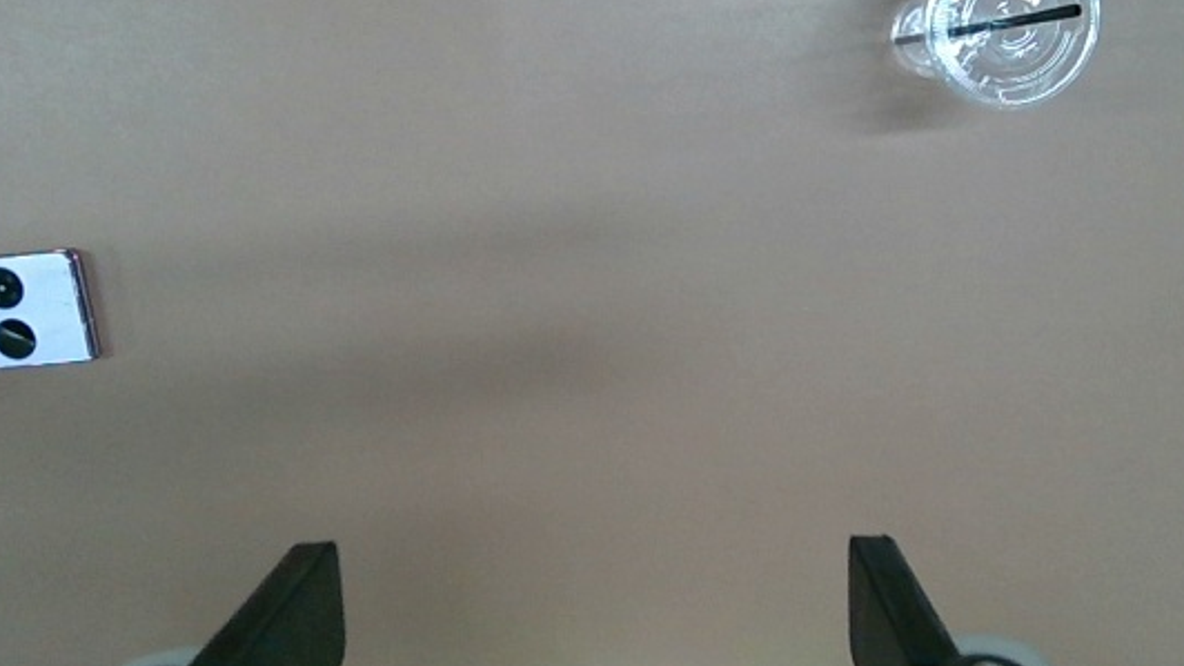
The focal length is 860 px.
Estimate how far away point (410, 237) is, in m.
0.644
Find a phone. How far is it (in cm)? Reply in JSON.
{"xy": [34, 310], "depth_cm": 63.8}
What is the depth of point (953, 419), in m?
0.665
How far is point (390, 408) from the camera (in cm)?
66.8
